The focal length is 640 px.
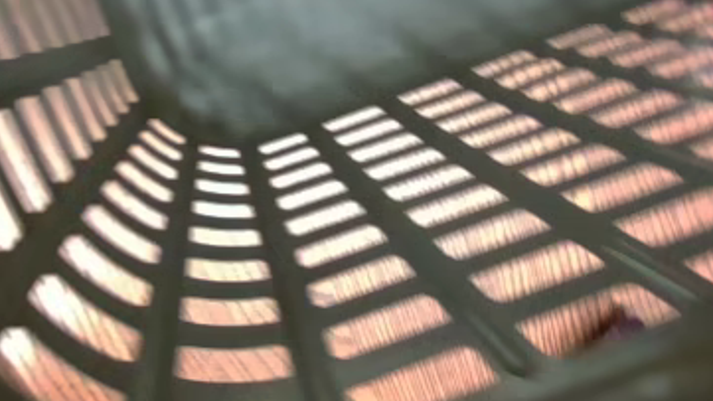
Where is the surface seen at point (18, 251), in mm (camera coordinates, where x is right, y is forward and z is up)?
(-79, 142, -12)

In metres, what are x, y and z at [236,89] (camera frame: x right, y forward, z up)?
(-0.065, 0.340, 0.058)

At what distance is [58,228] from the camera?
0.543 ft

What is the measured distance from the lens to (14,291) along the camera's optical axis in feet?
0.430

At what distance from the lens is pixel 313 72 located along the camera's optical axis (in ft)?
1.140

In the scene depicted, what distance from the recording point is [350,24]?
0.348 meters

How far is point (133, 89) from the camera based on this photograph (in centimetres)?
30.7

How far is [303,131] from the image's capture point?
0.333 metres

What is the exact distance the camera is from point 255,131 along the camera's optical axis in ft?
1.119

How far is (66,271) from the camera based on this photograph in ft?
0.510

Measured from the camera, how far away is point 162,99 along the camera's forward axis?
32.6 cm
